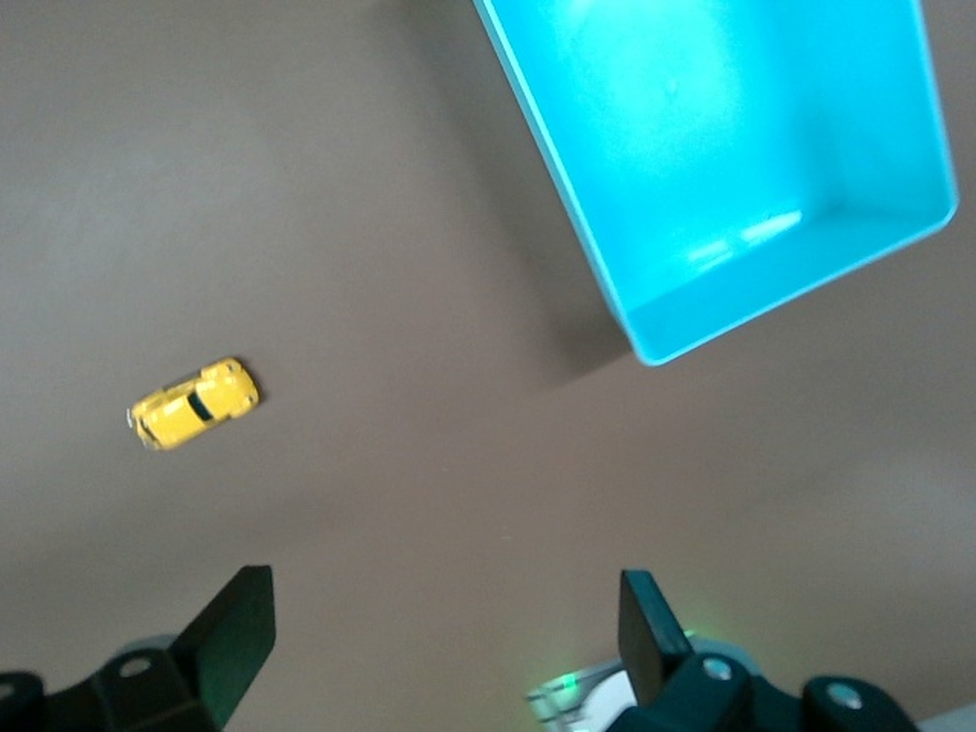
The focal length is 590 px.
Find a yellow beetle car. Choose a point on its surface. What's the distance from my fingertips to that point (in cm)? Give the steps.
Where the fingertips would meet: at (453, 583), depth ~ 16.4 cm
Yellow beetle car: at (188, 407), depth ~ 48.5 cm
Forward = object depth - fingertip depth = 48.5 - 16.4 = 32.1 cm
Right of the fingertips ~ -24.0 cm
Down from the fingertips ~ -2.7 cm
Total distance = sqrt(forward**2 + right**2 + down**2) = sqrt(32.1**2 + (-24.0)**2 + (-2.7)**2) = 40.2 cm
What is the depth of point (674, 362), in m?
0.534
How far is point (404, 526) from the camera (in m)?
0.565
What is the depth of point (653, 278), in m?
0.508
